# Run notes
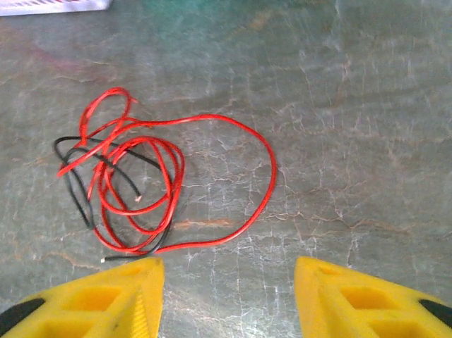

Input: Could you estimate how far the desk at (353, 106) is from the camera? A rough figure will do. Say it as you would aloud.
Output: One hundred eighty-five millimetres
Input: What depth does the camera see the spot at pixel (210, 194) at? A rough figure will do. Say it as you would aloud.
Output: Two hundred eleven millimetres
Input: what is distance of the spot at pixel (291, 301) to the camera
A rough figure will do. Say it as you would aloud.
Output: One hundred seventy-four millimetres
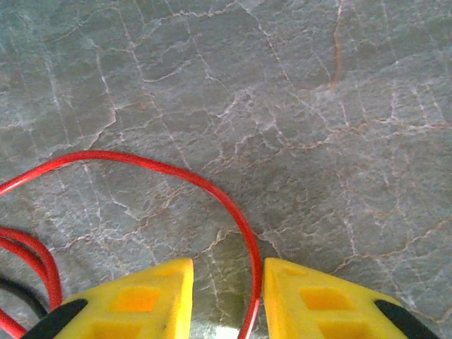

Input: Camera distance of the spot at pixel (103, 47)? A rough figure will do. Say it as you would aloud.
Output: One hundred one millimetres
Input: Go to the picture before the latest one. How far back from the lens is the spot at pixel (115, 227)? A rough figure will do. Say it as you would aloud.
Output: Two hundred forty millimetres
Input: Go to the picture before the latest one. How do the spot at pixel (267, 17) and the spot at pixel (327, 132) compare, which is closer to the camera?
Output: The spot at pixel (327, 132)
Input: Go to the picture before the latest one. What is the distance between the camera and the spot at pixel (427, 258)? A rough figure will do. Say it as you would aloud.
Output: One hundred fifty-two millimetres
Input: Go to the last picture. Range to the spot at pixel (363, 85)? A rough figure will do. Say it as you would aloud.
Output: Eighty-seven millimetres
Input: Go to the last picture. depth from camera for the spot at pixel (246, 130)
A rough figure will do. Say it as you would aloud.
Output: Ninety-three millimetres
